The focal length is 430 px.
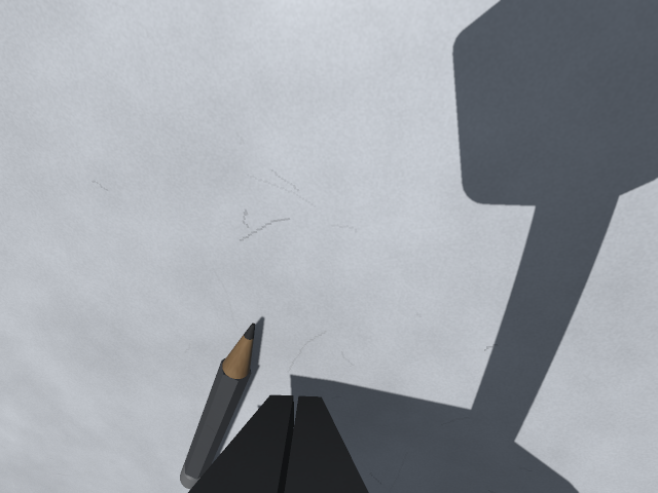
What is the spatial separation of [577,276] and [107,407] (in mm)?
175

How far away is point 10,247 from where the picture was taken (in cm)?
13.6

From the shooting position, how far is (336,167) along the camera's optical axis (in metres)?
0.098

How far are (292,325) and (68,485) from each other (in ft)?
0.613

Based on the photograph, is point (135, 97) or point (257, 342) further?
point (257, 342)

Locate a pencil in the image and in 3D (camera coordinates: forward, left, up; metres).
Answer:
(219, 409), at (0.142, 0.036, -0.054)

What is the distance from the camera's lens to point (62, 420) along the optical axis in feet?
0.618

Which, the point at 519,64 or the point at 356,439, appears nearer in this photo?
the point at 519,64

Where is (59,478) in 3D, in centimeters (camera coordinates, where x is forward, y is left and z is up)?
(22.1, 13.9, -11.9)

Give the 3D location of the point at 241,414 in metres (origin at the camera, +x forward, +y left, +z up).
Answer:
(0.157, 0.032, -0.061)

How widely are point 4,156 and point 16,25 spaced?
0.037 meters

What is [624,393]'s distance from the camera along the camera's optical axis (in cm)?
11.4

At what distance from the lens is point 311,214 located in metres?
0.106

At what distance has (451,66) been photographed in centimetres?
8.2

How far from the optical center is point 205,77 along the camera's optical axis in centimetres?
9.4

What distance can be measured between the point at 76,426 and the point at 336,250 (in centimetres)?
15.8

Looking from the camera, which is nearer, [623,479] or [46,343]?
[623,479]

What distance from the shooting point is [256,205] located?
0.108 metres
